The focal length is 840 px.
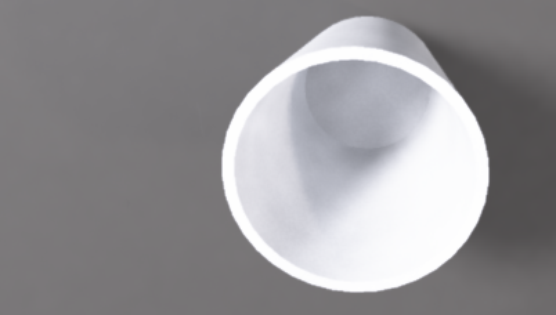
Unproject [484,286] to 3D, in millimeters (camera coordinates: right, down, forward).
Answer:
(82, 51, 324)

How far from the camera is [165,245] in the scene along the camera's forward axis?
0.337 m

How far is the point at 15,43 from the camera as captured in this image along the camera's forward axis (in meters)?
0.313

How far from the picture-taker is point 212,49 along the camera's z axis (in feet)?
0.995

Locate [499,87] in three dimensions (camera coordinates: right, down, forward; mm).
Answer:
(79, -25, 293)

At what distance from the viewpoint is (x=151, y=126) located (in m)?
0.318

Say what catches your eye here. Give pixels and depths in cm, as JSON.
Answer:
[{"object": "cup", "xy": [356, 160], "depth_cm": 29.7}]

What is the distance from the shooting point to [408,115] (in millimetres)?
298

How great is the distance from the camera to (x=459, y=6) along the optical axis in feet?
0.933

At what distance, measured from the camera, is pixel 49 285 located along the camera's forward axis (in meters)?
0.352

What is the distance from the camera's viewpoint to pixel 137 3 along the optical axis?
0.301 meters
